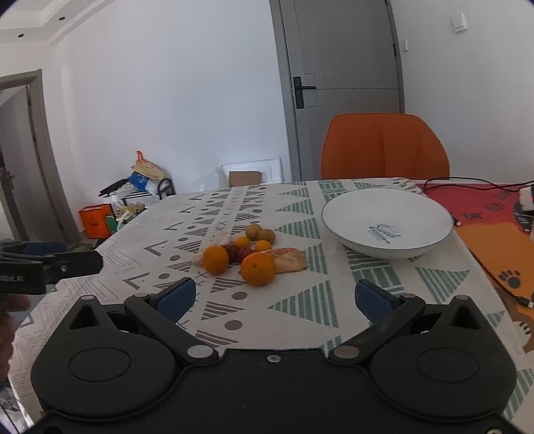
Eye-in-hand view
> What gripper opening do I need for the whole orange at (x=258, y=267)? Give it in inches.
I'd say 1.6in.
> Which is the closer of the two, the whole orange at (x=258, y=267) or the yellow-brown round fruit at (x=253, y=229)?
That's the whole orange.
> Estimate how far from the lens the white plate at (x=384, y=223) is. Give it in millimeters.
383mm or so.
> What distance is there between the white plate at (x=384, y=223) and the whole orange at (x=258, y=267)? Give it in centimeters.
Around 22.7cm, point to point.
